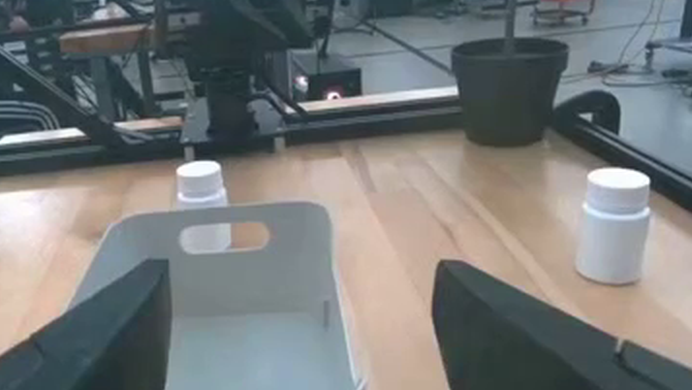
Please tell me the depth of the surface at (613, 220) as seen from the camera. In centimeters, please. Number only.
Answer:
43.9
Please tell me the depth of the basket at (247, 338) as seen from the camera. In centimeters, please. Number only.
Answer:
40.6
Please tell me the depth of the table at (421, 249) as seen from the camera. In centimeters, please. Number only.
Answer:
51.2
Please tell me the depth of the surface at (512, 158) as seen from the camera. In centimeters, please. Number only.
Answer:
68.5
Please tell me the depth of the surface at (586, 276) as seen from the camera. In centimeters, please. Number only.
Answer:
46.6
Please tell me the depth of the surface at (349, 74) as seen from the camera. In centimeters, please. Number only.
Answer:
281.6
